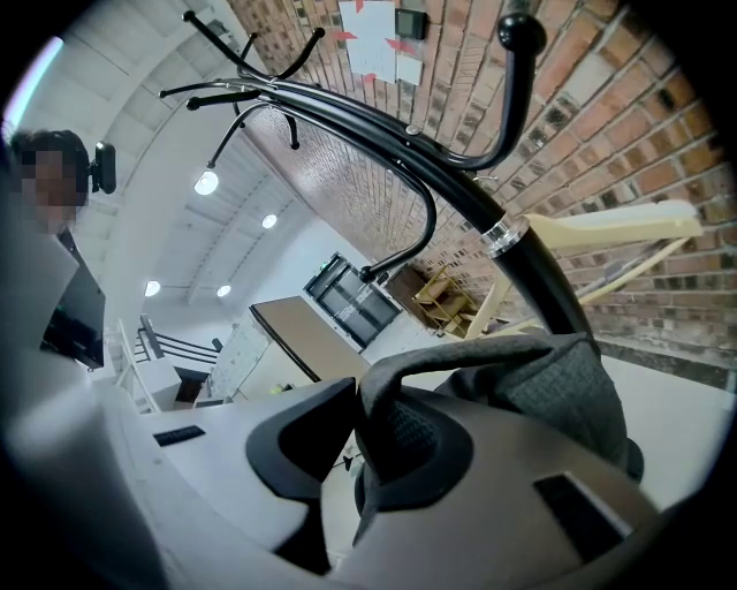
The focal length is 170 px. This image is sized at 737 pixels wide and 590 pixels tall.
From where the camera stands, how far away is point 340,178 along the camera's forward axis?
4.656ft

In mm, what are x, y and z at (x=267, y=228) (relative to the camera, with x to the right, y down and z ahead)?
(-3369, -2219, 5225)

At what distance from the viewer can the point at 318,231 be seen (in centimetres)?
516.4

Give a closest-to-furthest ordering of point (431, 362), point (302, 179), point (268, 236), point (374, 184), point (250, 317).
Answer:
1. point (431, 362)
2. point (374, 184)
3. point (250, 317)
4. point (302, 179)
5. point (268, 236)

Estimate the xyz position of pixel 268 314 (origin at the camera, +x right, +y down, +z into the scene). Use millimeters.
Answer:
(-892, 181, 1452)

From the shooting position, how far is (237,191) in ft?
11.344

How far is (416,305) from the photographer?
189.5 centimetres

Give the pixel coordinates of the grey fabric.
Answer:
[548, 398]

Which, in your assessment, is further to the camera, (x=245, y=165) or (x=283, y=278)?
(x=283, y=278)

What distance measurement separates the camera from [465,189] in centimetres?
12.0

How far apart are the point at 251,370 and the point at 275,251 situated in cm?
482.9

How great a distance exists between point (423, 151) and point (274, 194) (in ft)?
19.320

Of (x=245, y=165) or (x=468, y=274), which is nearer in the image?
(x=468, y=274)

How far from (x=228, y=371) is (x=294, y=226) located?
4.946m

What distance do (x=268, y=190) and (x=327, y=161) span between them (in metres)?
4.236

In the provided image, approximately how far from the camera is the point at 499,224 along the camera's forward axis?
0.373ft

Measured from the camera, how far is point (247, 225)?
4404 millimetres

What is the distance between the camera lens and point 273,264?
524.6cm
